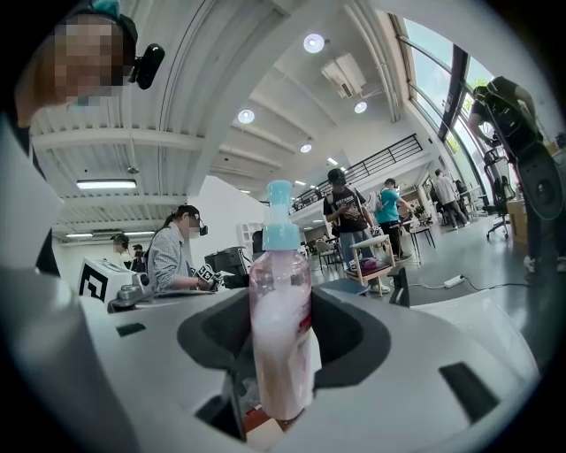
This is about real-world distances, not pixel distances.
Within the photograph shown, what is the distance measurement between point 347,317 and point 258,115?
6147 millimetres

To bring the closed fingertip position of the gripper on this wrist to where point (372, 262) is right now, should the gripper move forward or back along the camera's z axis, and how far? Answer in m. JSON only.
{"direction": "forward", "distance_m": 0.928}

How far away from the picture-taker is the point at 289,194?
99 millimetres

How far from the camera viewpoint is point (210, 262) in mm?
2638

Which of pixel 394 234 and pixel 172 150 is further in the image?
pixel 394 234

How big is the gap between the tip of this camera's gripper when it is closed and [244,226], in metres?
4.030

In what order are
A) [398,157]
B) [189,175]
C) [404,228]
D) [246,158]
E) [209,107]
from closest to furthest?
[209,107] → [404,228] → [189,175] → [398,157] → [246,158]

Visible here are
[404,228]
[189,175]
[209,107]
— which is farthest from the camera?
[189,175]

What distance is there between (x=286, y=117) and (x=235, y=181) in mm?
4460

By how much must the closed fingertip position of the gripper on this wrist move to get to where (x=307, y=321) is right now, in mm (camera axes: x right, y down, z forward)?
(25, 16, -25)

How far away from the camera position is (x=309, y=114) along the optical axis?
4.698 m

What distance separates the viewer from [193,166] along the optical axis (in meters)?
2.021

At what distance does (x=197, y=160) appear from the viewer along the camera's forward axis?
5.920 feet

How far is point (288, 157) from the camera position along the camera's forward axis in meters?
7.244

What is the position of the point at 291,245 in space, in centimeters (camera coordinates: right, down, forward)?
(0.6, 1.4, 8.7)

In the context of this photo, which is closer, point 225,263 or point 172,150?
point 172,150

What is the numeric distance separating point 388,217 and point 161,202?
4764 millimetres

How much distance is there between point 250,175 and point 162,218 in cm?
529.6

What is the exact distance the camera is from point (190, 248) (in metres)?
2.438

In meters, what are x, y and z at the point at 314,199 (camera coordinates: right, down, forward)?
(1.793, -1.354, 7.204)

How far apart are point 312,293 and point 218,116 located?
1891mm

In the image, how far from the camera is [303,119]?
4.904 metres

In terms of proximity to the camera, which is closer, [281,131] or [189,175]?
[189,175]

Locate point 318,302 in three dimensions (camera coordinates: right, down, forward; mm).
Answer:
(24, 52, 79)

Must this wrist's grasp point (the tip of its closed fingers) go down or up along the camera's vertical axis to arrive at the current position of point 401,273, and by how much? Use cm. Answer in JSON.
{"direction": "down", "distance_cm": 8.3}

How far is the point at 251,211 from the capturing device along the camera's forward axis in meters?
4.448

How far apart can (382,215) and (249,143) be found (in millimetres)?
6062
